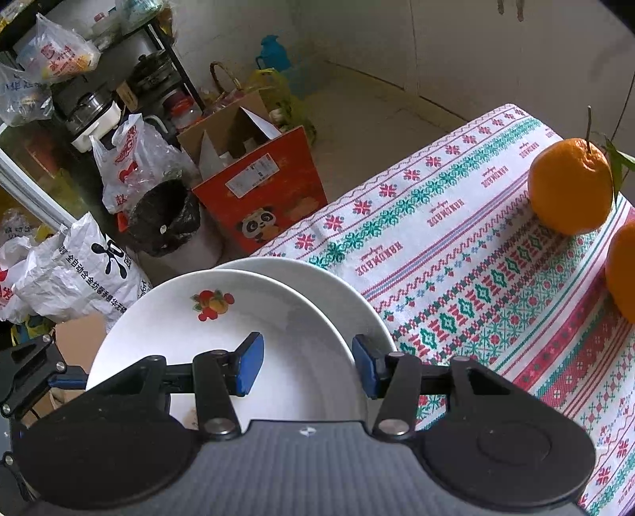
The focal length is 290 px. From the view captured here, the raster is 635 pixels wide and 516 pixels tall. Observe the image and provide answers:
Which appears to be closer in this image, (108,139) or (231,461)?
(231,461)

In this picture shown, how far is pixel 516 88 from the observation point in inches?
22.60

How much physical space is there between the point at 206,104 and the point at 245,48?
1.498ft

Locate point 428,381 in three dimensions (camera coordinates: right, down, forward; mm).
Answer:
(40, 36, 86)

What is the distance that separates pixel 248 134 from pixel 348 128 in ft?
1.493

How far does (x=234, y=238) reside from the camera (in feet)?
2.693

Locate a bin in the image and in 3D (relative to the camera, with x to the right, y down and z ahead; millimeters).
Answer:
(165, 216), at (-469, -185, 888)

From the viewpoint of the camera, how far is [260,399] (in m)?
0.149

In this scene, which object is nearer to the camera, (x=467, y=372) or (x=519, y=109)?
(x=467, y=372)

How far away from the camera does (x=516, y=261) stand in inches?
7.18

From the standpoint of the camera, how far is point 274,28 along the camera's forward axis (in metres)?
1.140

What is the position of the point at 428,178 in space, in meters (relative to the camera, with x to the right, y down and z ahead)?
(0.106, -0.082, 0.233)

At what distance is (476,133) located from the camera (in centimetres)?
24.3

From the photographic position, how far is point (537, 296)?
6.53 inches

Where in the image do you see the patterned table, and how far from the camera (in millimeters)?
(457, 258), 197 millimeters

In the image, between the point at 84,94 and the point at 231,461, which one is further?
the point at 84,94

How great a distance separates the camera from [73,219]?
702 millimetres

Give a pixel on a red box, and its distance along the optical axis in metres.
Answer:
(262,191), 0.735 metres

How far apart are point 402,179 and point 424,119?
3.469 feet

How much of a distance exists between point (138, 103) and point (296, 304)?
4.390ft
